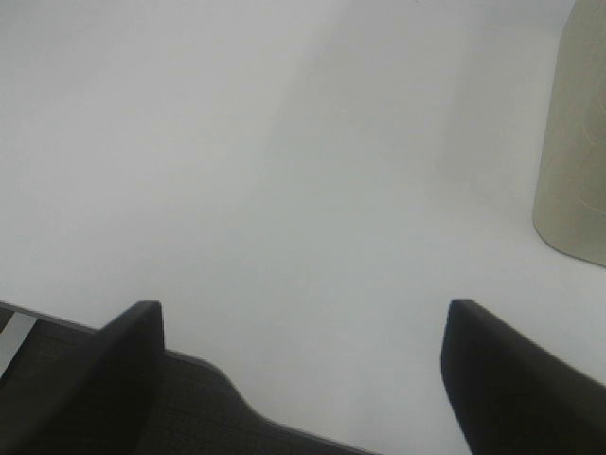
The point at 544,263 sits 36 centimeters from the camera.
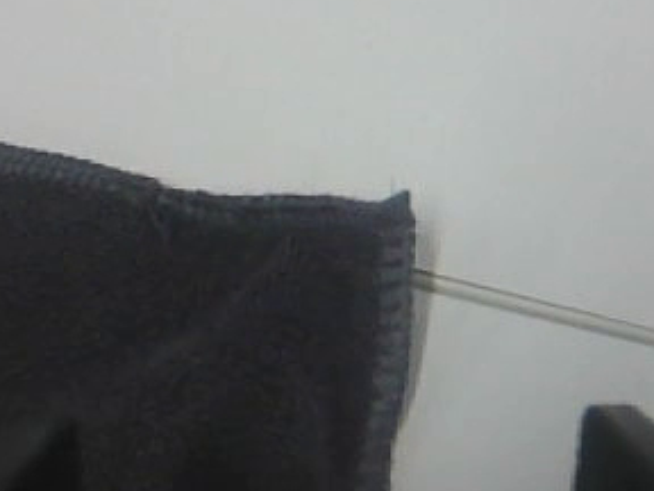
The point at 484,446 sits 18 centimeters from the camera.
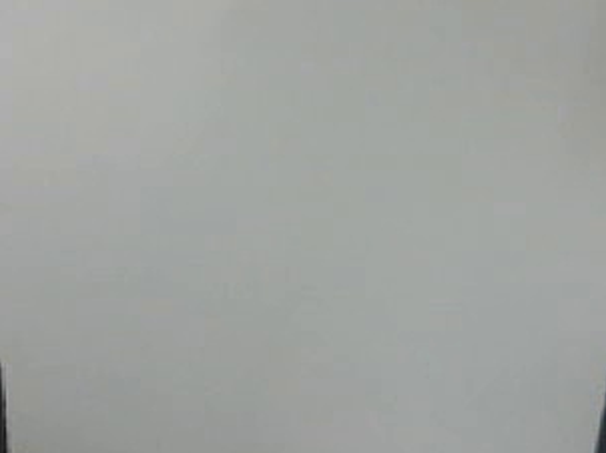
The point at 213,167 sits 39 centimeters from the camera.
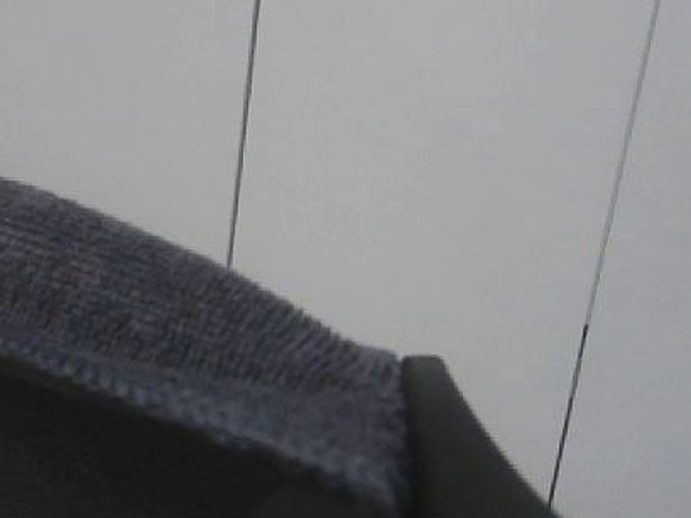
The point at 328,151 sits 79 centimeters from the camera.
